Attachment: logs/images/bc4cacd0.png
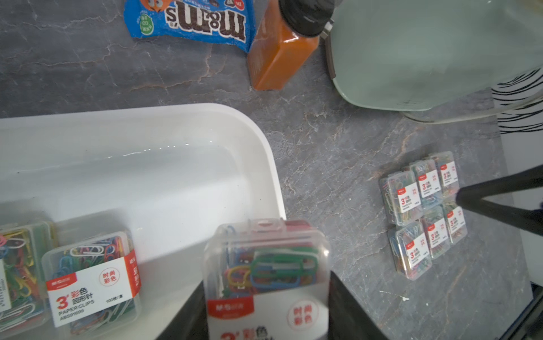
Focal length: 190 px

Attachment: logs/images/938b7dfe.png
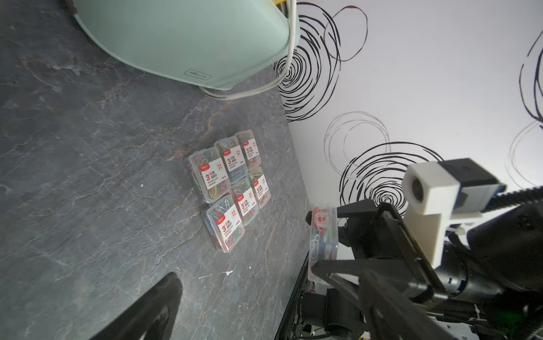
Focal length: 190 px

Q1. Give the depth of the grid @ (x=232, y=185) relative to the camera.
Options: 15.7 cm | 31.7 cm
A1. 31.7 cm

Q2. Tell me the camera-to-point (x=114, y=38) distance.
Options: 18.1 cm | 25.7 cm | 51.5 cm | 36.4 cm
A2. 18.1 cm

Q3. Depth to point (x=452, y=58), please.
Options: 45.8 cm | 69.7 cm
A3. 45.8 cm

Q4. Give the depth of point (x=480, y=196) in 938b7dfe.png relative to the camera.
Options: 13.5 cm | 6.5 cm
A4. 13.5 cm

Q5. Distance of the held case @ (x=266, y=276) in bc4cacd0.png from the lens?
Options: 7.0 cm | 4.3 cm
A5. 7.0 cm

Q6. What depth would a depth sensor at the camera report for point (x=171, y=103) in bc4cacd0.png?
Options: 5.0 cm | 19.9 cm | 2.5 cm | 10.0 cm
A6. 19.9 cm

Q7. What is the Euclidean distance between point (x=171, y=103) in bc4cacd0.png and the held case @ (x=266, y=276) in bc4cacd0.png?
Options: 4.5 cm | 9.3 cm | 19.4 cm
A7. 19.4 cm

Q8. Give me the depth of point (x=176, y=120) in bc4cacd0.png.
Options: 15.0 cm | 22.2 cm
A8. 15.0 cm

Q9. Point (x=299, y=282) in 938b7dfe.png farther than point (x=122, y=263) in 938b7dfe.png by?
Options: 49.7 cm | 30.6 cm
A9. 30.6 cm

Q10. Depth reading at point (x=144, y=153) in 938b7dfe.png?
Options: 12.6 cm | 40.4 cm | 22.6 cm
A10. 22.6 cm

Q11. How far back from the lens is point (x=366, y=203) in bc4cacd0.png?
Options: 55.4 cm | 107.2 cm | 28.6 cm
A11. 28.6 cm

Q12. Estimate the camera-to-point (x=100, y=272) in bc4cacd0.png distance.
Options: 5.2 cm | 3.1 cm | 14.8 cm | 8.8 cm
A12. 14.8 cm

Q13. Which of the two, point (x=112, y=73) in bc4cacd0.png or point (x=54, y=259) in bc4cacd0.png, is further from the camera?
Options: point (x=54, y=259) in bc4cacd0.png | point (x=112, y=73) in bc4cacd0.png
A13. point (x=112, y=73) in bc4cacd0.png

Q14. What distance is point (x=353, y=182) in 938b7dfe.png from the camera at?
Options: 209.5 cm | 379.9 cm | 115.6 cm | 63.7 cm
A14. 63.7 cm

